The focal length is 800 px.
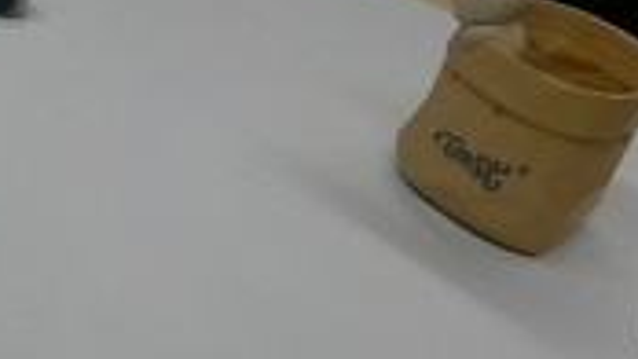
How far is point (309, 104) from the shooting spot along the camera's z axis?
391mm

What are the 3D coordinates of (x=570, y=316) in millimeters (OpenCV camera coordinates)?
(91, 50, 312)

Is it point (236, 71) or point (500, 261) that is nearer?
point (500, 261)

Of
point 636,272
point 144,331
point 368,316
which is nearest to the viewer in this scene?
point 144,331

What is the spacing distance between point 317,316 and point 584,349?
9.6 cm

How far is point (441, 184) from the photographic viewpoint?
333mm

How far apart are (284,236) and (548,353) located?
101mm

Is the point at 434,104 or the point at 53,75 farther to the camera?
the point at 53,75

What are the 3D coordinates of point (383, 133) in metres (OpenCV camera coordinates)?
(0.029, -0.022, 0.386)

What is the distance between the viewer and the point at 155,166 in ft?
1.062

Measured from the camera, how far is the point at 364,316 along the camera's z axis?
284 millimetres

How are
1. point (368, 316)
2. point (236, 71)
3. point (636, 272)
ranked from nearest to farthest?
1. point (368, 316)
2. point (636, 272)
3. point (236, 71)

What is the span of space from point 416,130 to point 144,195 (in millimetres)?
116

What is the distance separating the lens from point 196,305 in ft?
0.879

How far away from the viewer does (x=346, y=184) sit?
1.130ft

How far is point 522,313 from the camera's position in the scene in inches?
12.07

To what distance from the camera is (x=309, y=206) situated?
1.069ft

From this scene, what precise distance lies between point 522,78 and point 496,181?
43 millimetres

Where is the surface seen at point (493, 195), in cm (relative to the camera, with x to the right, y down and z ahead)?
(6.5, 0.6, 32.0)

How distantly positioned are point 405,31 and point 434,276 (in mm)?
213

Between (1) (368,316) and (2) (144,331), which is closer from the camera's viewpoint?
(2) (144,331)

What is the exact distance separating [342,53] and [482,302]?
18.4cm

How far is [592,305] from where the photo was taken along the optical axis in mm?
320
